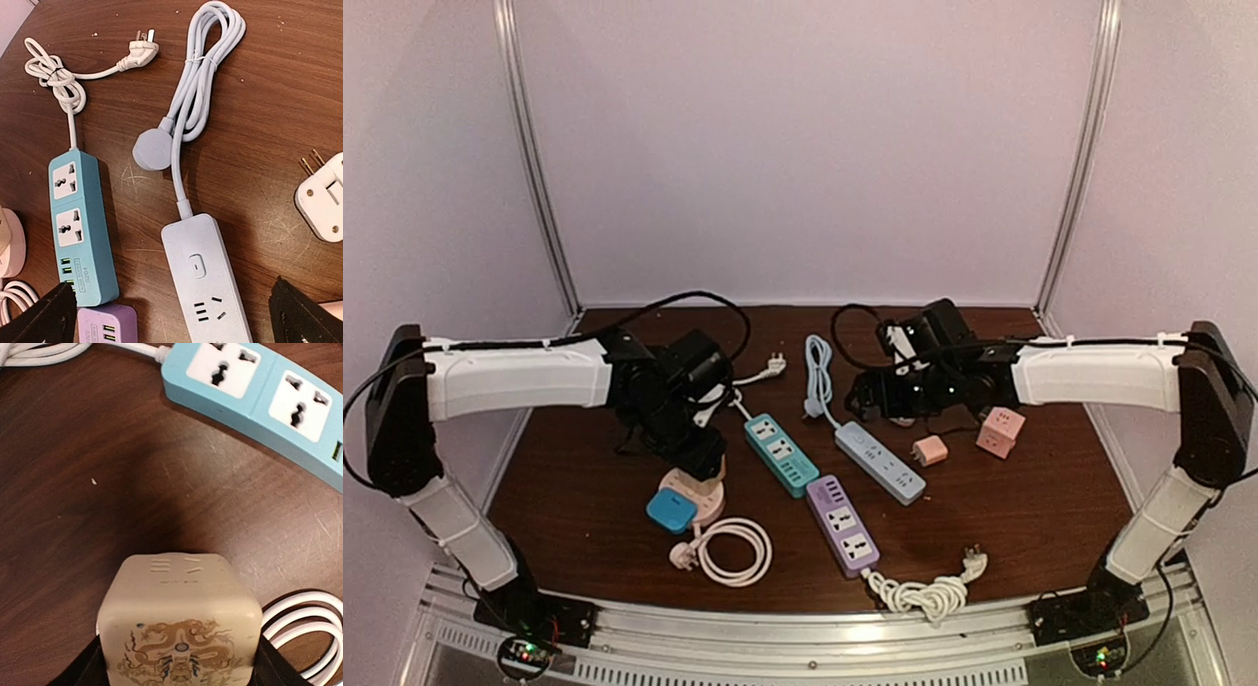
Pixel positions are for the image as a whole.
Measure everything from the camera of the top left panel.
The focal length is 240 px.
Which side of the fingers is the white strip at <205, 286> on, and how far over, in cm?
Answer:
right by 2.5
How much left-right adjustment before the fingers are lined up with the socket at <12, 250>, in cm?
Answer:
left by 19.9
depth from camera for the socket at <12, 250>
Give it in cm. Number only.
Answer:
25.0
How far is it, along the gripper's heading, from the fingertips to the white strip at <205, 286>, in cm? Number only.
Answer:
5.4
